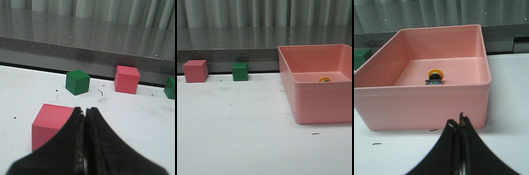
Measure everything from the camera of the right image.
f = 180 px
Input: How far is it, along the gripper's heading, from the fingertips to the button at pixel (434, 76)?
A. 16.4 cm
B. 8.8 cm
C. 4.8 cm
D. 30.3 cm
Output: D. 30.3 cm
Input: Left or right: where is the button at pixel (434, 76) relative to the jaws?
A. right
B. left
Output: B. left
